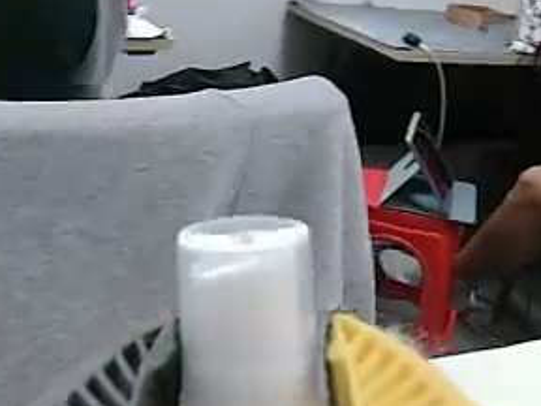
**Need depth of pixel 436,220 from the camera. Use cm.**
Maybe 184.1 cm.

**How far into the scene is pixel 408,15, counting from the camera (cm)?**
Looks like 257.1 cm.

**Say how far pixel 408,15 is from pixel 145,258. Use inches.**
87.4 in

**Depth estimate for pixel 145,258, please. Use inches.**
About 19.4 in from the camera.

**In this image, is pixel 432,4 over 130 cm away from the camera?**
yes

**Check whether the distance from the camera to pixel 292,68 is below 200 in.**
yes

